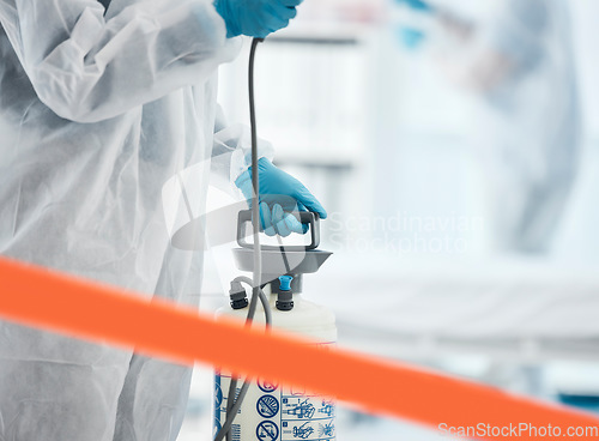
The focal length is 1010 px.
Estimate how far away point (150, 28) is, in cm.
144.1
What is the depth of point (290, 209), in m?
1.609
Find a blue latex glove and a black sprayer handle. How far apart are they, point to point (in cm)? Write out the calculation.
Blue latex glove: at (279, 199), depth ≈ 162.1 cm
Black sprayer handle: at (303, 219), depth ≈ 154.5 cm
Gap in the image plane ≈ 5.0 cm
Depth gap = 162.1 − 154.5 = 7.6 cm
Distance = √(gap in the image plane² + depth gap²) = √(5.0² + 7.6²) = 9.1 cm
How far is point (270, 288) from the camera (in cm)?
148.1
